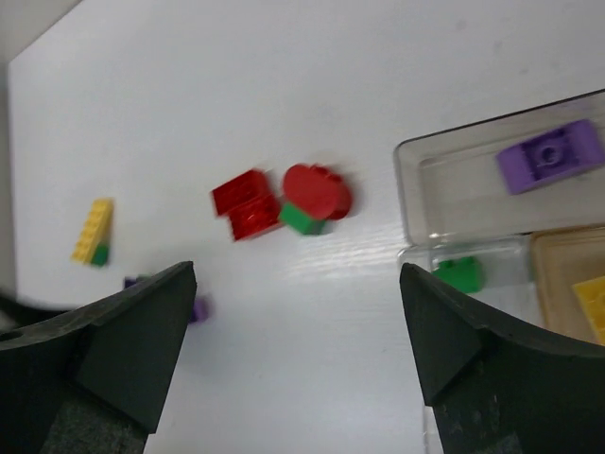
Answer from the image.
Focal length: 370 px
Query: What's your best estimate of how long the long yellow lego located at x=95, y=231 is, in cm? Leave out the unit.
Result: 9.7
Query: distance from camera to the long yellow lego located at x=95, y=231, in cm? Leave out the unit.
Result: 52.0
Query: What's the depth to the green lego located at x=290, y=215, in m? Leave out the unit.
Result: 0.343
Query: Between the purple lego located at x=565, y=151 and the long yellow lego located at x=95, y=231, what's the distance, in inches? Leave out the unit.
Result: 21.7
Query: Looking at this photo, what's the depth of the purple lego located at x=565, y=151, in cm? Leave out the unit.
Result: 24.6
